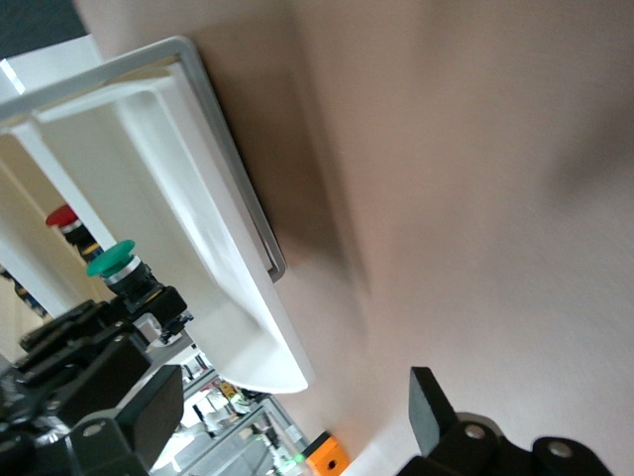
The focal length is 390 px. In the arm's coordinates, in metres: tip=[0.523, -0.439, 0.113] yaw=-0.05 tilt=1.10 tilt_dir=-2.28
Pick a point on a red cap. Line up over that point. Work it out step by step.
Red cap: pixel (62, 217)
Where the gripper would land: (463, 247)
Gap right in the picture ≈ -0.296 m
Gap up in the picture ≈ -0.090 m (measured parallel to the ground, though from here the point appears above the landing spot)
Picture right, in the arm's axes = (cos(yaw), sin(yaw)) = (cos(-0.05), sin(-0.05)) = (0.999, -0.050)
Picture up, in the arm's axes = (-sin(yaw), cos(yaw)) = (0.050, 0.999)
Move = gap right × picture right + gap up × picture up = -0.296 × (0.999, -0.050) + (-0.090) × (0.050, 0.999) = (-0.300, -0.075) m
Goal = tip + move = (0.523, -0.439) + (-0.300, -0.075) = (0.223, -0.514) m
Distance to move = √((-0.300)² + (-0.075)²) = 0.309 m
Lined up before moving (within 0.02 m)? 0.309 ≥ 0.02, so no
